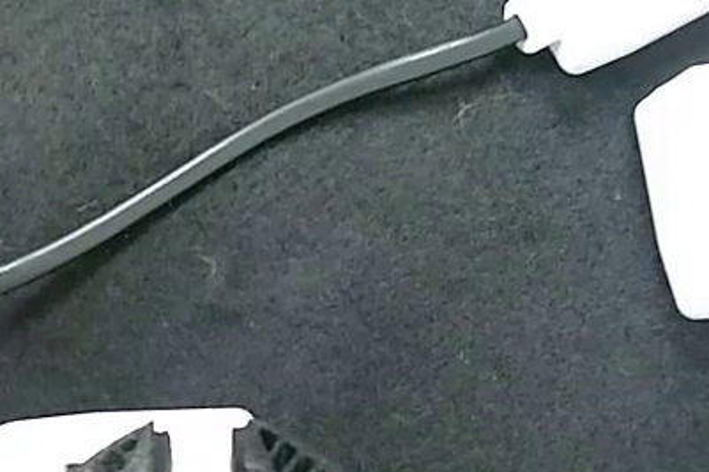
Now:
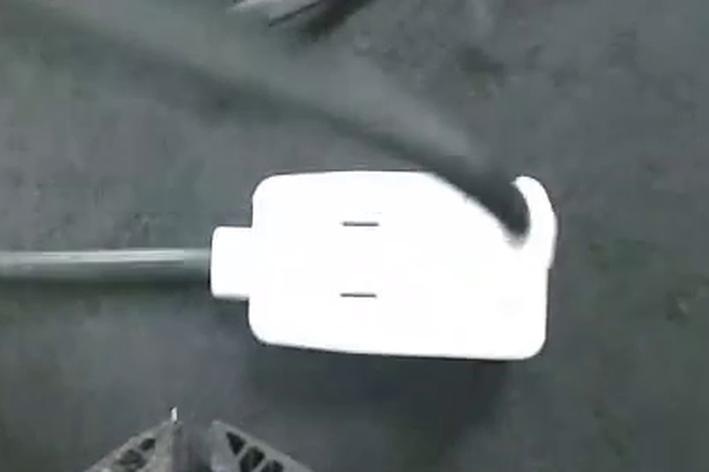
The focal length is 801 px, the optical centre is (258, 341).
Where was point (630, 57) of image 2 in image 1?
[355, 308]
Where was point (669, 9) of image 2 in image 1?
[390, 265]
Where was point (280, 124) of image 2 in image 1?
[30, 364]
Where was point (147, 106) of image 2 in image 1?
out of view
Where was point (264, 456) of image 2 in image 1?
on the gripper
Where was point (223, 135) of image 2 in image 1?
out of view
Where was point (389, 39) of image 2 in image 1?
[137, 286]
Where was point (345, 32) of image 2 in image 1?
[95, 278]
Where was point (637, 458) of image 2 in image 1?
out of view
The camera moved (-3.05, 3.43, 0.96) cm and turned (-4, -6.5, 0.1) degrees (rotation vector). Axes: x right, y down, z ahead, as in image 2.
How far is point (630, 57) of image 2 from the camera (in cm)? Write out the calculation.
Same point in image 1: (355, 308)
Lens distortion: small
Corrected for the turn = (355, 308) rotated by (4, 6.5, -0.1) degrees = (450, 250)
Shift in y = 250 − 57 = 193 px
Pixels from centre = 250 − 341 = -91 px
Depth = (focal length × move down − pixels from centre × move ahead) ÷ shift = (801 × 3.43 − (-91) × 0.96) ÷ 193 = (2747.43 − (-87.36)) ÷ 193 = 2834.79 ÷ 193 = 14.7 cm
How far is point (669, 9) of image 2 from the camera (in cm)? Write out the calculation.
Same point in image 1: (390, 265)
Lens distortion: small
Corrected for the turn = (390, 265) rotated by (4, 6.5, -0.1) degrees = (487, 205)
Shift in y = 205 − 9 = 196 px
Pixels from centre = 205 − 341 = -136 px
Depth = (focal length × move down − pixels from centre × move ahead) ÷ shift = (801 × 3.43 − (-136) × 0.96) ÷ 196 = (2747.43 − (-130.56)) ÷ 196 = 2877.99 ÷ 196 = 14.7 cm
